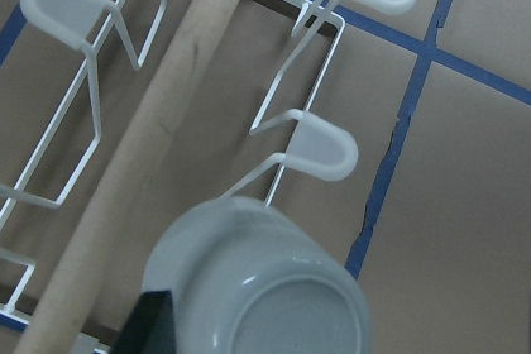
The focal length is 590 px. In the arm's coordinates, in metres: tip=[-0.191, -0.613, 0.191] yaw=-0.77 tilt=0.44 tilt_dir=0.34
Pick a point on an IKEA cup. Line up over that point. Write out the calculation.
IKEA cup: at (272, 316)
Going straight down, the gripper lands at: (329, 297)
Error right in the picture ≈ -0.018 m
Error up in the picture ≈ -0.005 m
Picture right, in the arm's axes = (cos(yaw), sin(yaw)) = (cos(-0.77), sin(-0.77)) = (0.718, -0.696)
Picture up, in the arm's axes = (-sin(yaw), cos(yaw)) = (0.696, 0.718)
Move = error right × picture right + error up × picture up = -0.018 × (0.718, -0.696) + (-0.005) × (0.696, 0.718) = (-0.016, 0.009) m
Goal = tip + move = (-0.191, -0.613) + (-0.016, 0.009) = (-0.207, -0.604) m
Distance to move = √((-0.016)² + 0.009²) = 0.018 m
Lined up to begin with (within 0.02 m)? 0.018 < 0.02, so yes
